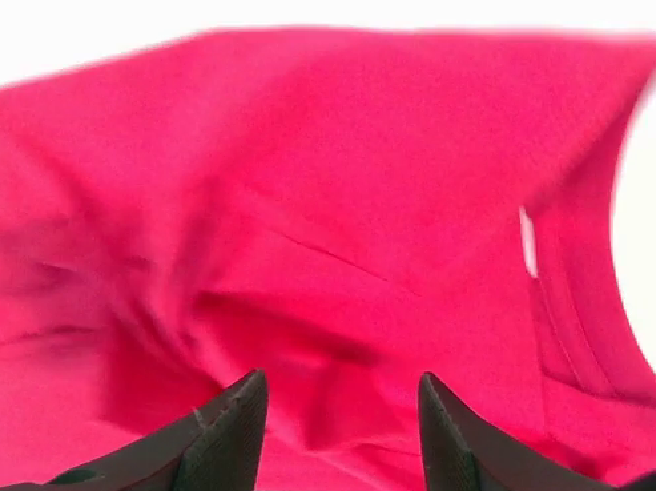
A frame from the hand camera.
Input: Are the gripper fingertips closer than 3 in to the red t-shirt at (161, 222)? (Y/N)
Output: N
